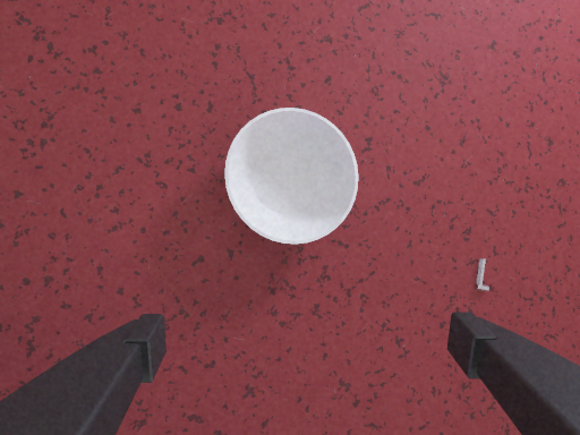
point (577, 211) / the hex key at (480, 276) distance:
16 cm.
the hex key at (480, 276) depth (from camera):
43 cm.
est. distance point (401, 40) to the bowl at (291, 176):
20 cm.
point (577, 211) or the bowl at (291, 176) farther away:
Point (577, 211).
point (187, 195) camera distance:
37 cm.
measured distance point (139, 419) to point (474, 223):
39 cm.
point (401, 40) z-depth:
43 cm.
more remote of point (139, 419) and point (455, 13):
Point (455, 13).
